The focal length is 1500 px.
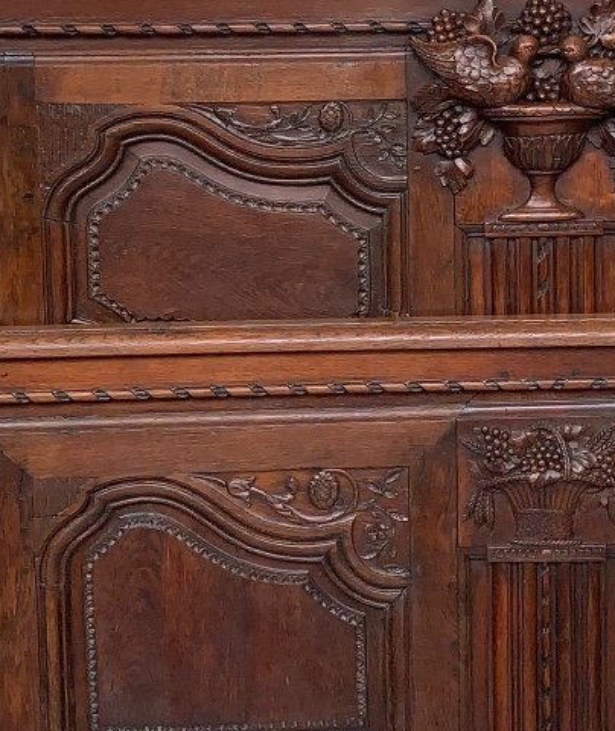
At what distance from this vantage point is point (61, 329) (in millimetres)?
1979

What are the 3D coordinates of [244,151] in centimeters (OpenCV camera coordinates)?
(-8, -29, 200)

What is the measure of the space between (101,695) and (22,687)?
0.10 m

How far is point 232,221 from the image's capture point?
6.67 feet

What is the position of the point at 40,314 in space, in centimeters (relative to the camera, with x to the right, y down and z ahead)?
(-36, -7, 206)

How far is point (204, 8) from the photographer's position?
1.98m

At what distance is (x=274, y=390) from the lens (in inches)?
75.7

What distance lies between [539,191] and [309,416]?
1.42 ft

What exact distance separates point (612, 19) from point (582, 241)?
0.30 m

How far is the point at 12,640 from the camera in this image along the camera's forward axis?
6.57 feet

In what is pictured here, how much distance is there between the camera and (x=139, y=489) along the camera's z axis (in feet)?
6.44

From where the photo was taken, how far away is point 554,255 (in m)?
2.00

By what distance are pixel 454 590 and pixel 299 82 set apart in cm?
70

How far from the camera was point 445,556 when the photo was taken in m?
1.96

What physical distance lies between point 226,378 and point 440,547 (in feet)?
1.16

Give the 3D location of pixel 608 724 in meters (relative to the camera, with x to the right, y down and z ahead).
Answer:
(0.40, 0.47, 1.97)

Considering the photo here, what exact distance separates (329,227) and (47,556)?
0.57m

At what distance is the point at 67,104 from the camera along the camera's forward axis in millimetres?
2007
